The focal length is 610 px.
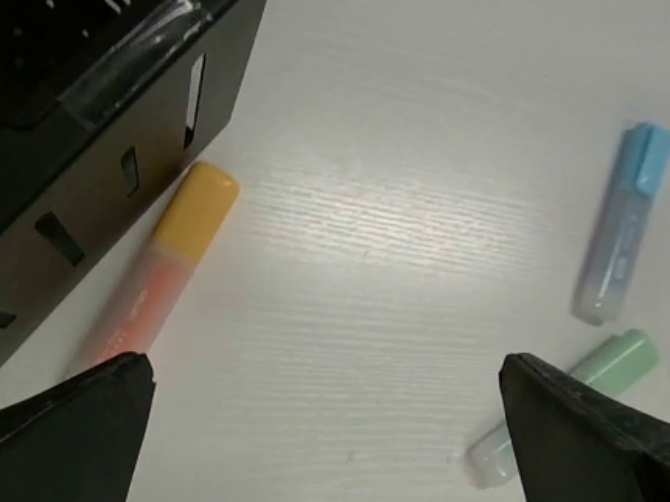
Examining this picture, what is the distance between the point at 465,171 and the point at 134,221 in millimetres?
167

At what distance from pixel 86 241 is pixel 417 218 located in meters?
0.160

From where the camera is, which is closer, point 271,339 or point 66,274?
point 66,274

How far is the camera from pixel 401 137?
1.028ft

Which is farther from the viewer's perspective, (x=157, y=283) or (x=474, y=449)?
(x=474, y=449)

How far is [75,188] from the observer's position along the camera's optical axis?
0.537 feet

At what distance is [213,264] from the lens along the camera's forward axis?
0.278 meters

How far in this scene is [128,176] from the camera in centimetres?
20.2

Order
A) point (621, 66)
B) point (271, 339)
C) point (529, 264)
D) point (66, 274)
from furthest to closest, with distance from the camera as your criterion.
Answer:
point (621, 66)
point (529, 264)
point (271, 339)
point (66, 274)

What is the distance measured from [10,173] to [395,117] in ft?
0.684

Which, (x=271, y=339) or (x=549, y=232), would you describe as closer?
(x=271, y=339)

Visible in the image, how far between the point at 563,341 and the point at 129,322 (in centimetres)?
22.0

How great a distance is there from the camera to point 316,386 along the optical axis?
0.281 m

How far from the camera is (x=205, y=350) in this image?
0.270m

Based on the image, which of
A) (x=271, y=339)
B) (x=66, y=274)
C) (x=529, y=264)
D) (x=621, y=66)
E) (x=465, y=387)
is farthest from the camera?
(x=621, y=66)

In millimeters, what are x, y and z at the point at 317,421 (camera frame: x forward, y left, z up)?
(279, 8, -80)

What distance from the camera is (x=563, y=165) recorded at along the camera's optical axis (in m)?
0.338

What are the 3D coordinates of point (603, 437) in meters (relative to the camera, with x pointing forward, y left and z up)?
(0.087, -0.040, -0.028)

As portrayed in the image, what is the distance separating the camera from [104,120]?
15.1cm

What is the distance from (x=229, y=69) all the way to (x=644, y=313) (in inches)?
10.38

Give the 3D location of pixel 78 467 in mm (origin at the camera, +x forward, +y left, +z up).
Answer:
(108, 47, -39)

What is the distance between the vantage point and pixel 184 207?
0.859ft
